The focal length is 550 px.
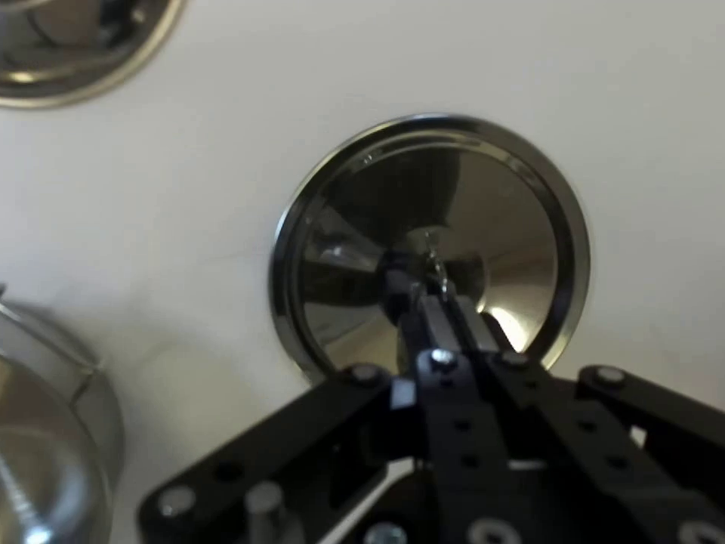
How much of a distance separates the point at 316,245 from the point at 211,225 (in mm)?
33

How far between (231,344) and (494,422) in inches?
3.85

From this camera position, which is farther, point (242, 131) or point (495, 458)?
point (242, 131)

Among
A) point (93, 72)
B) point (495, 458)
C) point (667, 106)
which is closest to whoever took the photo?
point (495, 458)

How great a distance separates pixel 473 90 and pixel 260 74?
61 millimetres

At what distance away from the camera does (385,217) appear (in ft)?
0.52

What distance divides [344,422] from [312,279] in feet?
0.21

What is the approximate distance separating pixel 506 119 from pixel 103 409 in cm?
14.9

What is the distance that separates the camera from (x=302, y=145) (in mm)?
162

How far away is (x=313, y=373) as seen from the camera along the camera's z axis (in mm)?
170

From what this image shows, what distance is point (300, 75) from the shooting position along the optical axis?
157mm

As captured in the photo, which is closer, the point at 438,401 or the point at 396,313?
the point at 438,401

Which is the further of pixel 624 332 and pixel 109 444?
pixel 624 332

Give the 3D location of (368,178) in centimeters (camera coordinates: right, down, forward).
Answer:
(0.1, -2.6, 15.4)

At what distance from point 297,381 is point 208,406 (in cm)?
3.0

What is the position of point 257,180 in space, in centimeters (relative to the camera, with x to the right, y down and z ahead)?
(-3.1, -2.7, 16.3)

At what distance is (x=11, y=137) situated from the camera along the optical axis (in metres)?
0.15

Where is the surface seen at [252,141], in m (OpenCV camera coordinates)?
(-0.032, -0.038, 0.160)

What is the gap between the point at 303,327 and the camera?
164 mm

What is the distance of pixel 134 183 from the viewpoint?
15.9 cm

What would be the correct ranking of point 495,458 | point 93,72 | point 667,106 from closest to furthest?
point 495,458
point 93,72
point 667,106

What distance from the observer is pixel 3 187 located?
15.5 centimetres

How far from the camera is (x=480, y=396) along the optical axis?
11.9 centimetres
